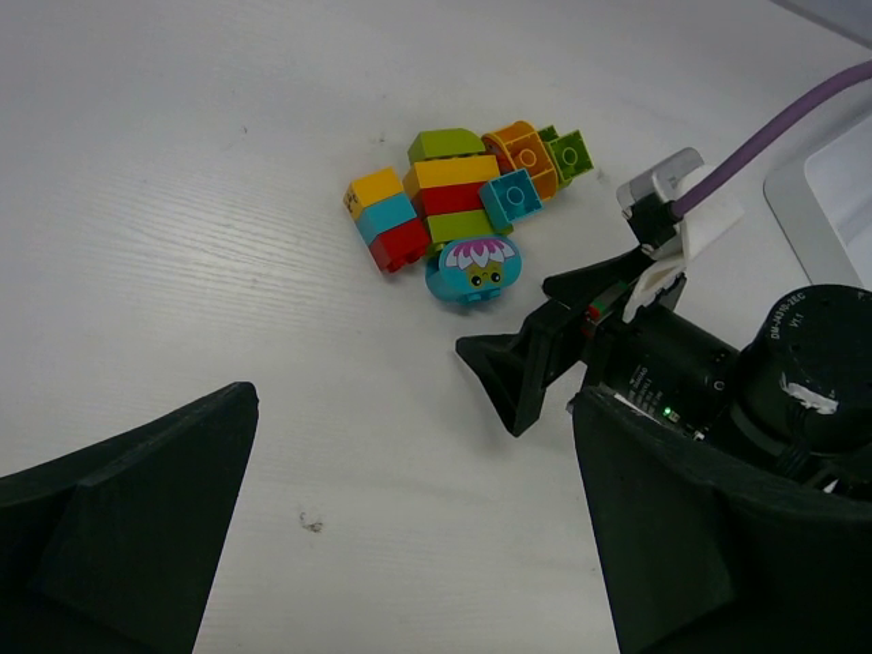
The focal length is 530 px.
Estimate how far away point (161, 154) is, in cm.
33.7
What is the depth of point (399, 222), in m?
0.348
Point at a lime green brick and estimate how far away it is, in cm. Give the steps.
Location: (438, 143)
Edge pixels: (409, 149), (480, 138)
Apparent size = sqrt((480 - 409)^2 + (149 - 138)^2) = 72 px
Real size ≈ 5.0 cm
Distance = focal length * real size / apparent size = 530 * 5.0 / 72 = 36.8 cm
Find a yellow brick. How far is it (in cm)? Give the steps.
Location: (383, 184)
Edge pixels: (347, 205), (396, 176)
Apparent size = sqrt((396 - 347)^2 + (205 - 176)^2) = 57 px
Real size ≈ 3.9 cm
Distance = focal length * real size / apparent size = 530 * 3.9 / 57 = 36.3 cm
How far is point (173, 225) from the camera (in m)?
0.334
